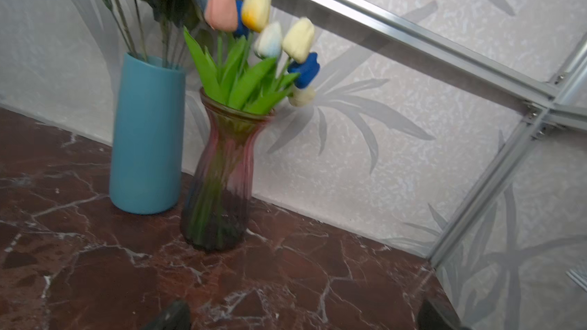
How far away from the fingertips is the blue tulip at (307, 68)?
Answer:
27.7 centimetres
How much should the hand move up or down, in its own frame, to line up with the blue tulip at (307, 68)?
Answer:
6.8 centimetres up
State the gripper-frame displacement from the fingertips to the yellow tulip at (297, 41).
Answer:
0.1 centimetres to the left, 9.7 centimetres up, 25.3 centimetres forward
